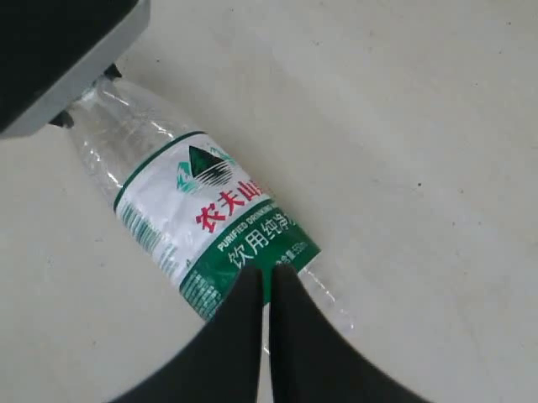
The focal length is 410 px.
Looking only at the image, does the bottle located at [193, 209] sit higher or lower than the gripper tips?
Higher.
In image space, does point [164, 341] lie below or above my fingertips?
Below.
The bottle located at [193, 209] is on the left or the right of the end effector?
Left.
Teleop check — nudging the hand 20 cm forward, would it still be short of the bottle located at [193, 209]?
No.
